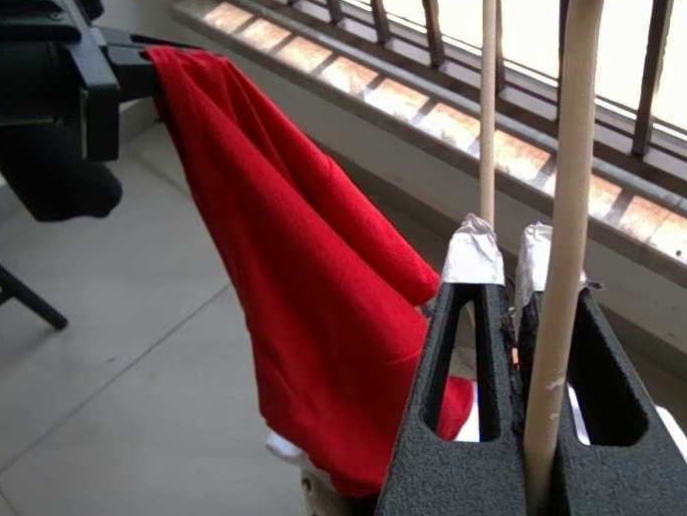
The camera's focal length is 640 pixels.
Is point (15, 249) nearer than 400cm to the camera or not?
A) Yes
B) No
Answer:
A
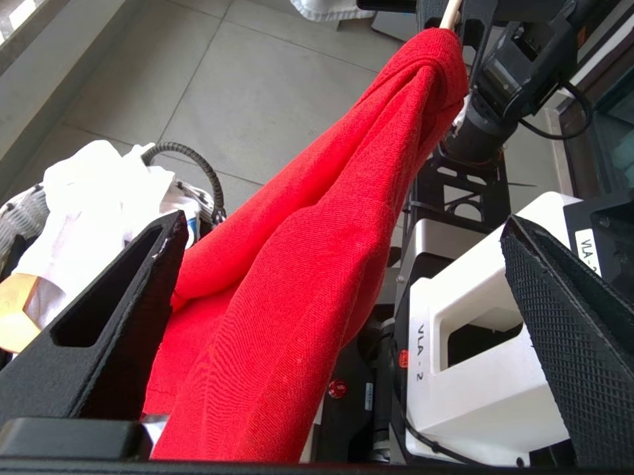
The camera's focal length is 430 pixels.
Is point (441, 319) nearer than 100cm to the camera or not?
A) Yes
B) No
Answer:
A
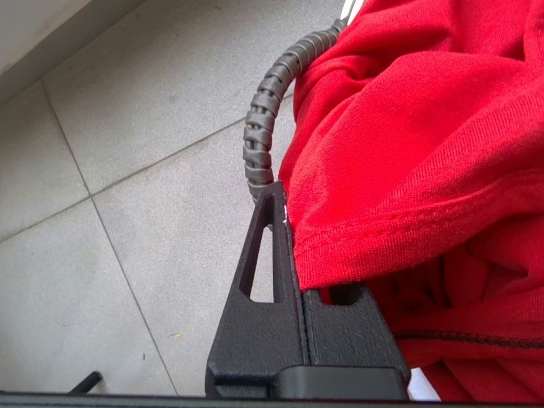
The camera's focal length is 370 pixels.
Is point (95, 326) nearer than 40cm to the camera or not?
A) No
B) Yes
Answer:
A
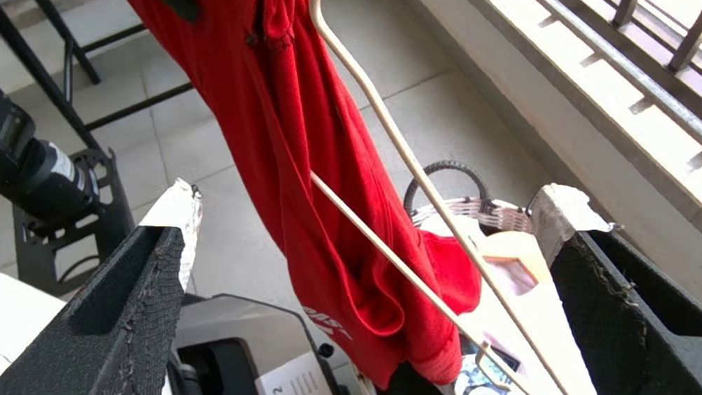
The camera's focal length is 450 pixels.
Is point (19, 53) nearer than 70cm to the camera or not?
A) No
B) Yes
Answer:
A
